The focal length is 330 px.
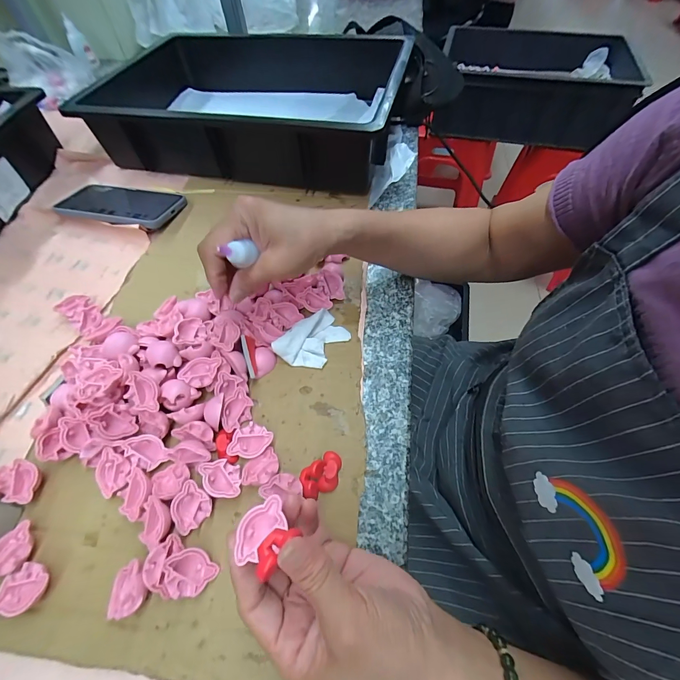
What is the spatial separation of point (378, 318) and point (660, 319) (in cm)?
23.0

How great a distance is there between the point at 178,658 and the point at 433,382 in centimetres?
36.6

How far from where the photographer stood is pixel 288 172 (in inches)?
17.98

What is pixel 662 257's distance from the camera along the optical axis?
18.4cm

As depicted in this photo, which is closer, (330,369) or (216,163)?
(330,369)

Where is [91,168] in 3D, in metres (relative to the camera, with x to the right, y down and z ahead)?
(-0.391, -0.271, 0.520)

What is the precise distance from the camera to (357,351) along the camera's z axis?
0.341 meters

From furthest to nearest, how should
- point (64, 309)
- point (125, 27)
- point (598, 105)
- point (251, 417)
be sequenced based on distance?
1. point (598, 105)
2. point (125, 27)
3. point (64, 309)
4. point (251, 417)

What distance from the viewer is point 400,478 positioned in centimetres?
27.7

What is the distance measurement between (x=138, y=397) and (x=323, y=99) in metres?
0.622

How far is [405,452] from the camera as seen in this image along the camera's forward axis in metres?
0.288

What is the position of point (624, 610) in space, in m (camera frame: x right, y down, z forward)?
(0.151, 0.143, 0.175)

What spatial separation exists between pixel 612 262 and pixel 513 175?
1346mm

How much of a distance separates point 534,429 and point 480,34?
1.447m

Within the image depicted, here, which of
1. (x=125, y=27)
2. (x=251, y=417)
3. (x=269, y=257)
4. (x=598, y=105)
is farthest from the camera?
(x=598, y=105)

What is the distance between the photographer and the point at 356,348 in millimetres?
343

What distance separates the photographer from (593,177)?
0.241 meters

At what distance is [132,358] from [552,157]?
131.3 cm

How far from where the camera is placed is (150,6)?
77.8 cm

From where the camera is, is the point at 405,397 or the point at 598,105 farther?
the point at 598,105

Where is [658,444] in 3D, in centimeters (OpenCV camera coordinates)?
(16.1, 5.3, 16.6)

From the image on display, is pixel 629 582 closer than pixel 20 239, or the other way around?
pixel 629 582

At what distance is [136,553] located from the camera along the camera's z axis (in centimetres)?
24.8
